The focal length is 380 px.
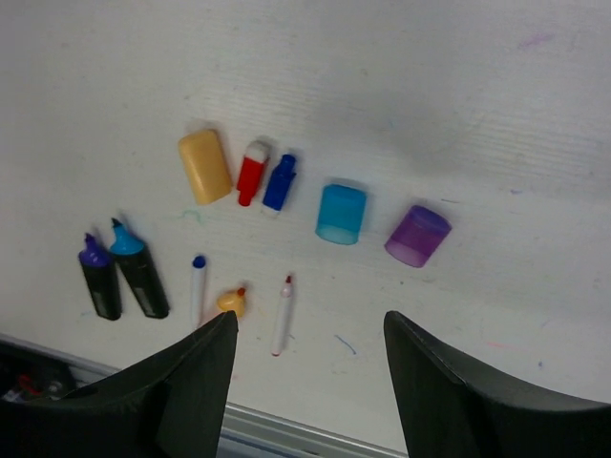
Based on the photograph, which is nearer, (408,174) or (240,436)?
(408,174)

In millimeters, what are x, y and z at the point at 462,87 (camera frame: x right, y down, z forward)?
(70, -69, 174)

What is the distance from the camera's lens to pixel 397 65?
0.575ft

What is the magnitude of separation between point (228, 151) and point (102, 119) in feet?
0.280

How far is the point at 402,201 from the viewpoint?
0.704ft

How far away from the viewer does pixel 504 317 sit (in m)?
0.242

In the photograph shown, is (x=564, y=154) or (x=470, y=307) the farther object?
(x=470, y=307)

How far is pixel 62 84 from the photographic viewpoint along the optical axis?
227 mm

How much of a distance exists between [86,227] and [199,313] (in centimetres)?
11.2

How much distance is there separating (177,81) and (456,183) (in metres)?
0.163

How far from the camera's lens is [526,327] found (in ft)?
0.794

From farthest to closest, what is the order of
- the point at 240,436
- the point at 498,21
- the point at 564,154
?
the point at 240,436
the point at 564,154
the point at 498,21

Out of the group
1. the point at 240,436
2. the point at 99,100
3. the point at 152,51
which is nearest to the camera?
the point at 152,51

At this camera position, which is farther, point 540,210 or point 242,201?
point 242,201

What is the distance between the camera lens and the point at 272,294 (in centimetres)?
28.4

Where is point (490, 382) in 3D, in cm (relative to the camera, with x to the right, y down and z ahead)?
(3.8, 3.1, 7.9)

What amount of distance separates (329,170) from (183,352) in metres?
0.141

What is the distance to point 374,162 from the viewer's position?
20.5 centimetres

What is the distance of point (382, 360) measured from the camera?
294 millimetres

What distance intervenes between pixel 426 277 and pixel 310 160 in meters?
0.104

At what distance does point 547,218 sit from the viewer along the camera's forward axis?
19.8 cm

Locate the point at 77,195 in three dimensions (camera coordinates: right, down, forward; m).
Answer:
(-0.175, -0.030, 0.277)

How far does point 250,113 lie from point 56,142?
148 mm
